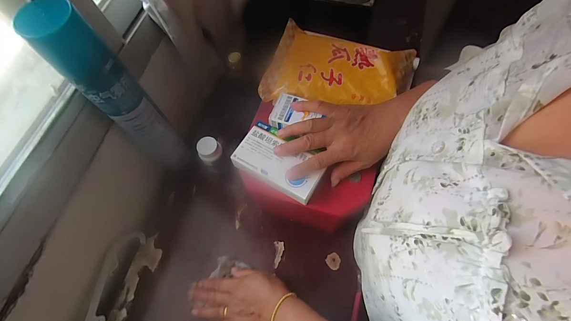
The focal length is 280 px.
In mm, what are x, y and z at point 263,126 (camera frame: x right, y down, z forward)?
(-33, -52, 425)

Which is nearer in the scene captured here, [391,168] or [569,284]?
[569,284]

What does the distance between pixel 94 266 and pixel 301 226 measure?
0.365 meters

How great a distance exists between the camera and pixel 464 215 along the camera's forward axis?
0.187 meters

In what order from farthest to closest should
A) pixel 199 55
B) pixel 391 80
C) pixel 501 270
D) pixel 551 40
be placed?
pixel 199 55
pixel 391 80
pixel 551 40
pixel 501 270

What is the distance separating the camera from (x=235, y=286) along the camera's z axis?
448mm

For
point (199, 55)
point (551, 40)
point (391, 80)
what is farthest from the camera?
point (199, 55)

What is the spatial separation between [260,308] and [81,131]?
0.371 metres

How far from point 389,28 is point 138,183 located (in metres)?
0.700

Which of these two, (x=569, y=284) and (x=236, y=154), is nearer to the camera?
(x=569, y=284)

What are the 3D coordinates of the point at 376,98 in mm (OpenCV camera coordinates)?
(138, -94, 418)

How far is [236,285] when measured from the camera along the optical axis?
1.470ft

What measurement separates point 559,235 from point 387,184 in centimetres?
15.6

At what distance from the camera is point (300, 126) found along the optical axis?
386mm

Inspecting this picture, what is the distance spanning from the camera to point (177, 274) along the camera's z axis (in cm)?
52.3

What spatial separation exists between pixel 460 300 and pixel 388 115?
247mm

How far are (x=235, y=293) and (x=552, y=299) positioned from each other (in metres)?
0.398

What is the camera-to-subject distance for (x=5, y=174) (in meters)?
0.330

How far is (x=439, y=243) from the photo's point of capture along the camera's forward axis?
0.667 ft

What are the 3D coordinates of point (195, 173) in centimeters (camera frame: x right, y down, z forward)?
(-19.4, 2.7, 59.5)

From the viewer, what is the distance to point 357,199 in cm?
39.7

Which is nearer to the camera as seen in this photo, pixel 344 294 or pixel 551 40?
pixel 551 40

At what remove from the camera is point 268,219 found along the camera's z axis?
1.741ft
